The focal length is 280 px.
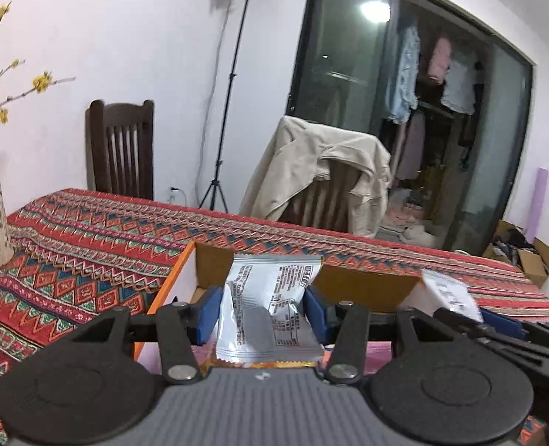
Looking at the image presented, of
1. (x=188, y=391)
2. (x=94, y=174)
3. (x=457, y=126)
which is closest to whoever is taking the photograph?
(x=188, y=391)

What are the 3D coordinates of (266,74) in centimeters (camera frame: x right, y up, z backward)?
(-4.5, 95.8, -160.8)

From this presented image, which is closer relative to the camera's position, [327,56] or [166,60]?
[166,60]

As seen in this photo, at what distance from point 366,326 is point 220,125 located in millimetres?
1732

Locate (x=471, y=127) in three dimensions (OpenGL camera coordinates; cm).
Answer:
(244.2, 116.9, -262.4)

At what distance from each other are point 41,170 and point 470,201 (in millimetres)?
2959

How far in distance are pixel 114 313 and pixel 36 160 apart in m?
0.633

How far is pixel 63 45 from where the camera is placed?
16.00 inches

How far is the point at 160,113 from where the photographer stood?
1.070 meters

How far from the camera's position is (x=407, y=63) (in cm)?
205.7

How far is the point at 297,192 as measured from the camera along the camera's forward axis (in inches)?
44.41

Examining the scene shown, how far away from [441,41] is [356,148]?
2.120 meters

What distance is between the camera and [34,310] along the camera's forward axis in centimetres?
22.9

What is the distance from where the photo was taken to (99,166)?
2.214ft

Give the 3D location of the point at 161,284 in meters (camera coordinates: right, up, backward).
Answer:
(-0.155, -0.084, -0.351)

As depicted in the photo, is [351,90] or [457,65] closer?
[351,90]

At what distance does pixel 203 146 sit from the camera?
65.77 inches

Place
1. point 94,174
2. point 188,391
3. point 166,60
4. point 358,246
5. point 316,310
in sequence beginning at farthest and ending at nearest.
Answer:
point 166,60
point 94,174
point 358,246
point 316,310
point 188,391

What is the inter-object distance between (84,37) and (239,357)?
0.805 m

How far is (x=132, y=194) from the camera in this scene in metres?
0.921

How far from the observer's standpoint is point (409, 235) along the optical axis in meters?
2.650

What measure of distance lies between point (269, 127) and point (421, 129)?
228.9 cm

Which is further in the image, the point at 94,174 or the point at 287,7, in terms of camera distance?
the point at 287,7
